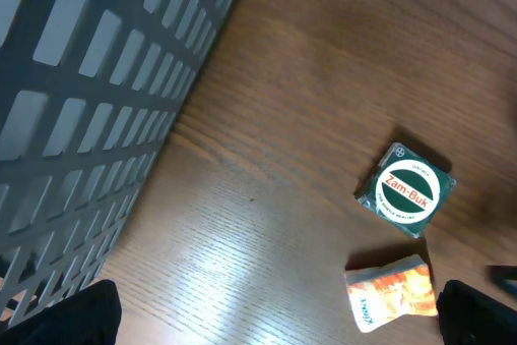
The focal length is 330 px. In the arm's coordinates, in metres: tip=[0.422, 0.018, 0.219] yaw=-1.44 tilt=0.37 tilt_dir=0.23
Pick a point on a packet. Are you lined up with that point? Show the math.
Packet: at (390, 291)
Going straight down, the gripper lands at: (283, 197)
Offset right in the picture ≈ 0.095 m
Offset up in the picture ≈ -0.077 m
Picture right, in the arm's axes = (cos(yaw), sin(yaw)) = (cos(-1.44), sin(-1.44)) = (0.130, -0.991)
Picture up, in the arm's axes = (-sin(yaw), cos(yaw)) = (0.991, 0.130)
Move = offset right · picture right + offset up · picture up = 0.095 · (0.130, -0.991) + (-0.077) · (0.991, 0.130) = (-0.064, -0.104) m
Goal = tip + move = (0.422, 0.018) + (-0.064, -0.104) = (0.358, -0.086) m
Distance to move = √((-0.064)² + (-0.104)²) = 0.122 m
Lined up (within 0.02 m)? 0.122 ≥ 0.02, so no
